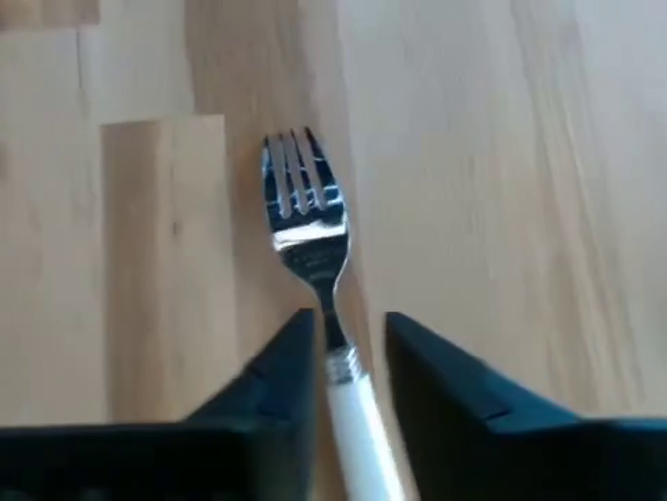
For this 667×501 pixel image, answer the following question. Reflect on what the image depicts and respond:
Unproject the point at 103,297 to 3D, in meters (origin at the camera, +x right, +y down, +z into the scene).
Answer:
(-0.075, 0.015, 0.144)

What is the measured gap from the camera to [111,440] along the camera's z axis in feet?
0.108

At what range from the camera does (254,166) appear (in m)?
0.151

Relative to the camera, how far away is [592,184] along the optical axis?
0.154 meters

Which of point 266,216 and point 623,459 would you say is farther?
point 266,216

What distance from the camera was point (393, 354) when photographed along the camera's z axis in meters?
0.091

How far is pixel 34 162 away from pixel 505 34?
0.170 m

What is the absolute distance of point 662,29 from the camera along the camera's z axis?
16.2 centimetres

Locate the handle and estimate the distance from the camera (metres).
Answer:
[349,409], 0.129 metres

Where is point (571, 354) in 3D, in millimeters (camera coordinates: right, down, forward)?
(76, 33, 147)

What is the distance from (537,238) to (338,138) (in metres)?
0.074

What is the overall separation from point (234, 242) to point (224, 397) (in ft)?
0.293

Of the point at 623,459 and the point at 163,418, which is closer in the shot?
the point at 623,459

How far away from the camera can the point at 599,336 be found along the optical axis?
14.8cm

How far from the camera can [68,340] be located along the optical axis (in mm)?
142

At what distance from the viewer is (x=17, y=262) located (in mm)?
145

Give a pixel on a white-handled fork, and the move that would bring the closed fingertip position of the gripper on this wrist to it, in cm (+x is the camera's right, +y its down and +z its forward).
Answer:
[309, 221], offset (-1.4, -2.7, 2.6)

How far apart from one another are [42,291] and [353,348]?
4.07 inches
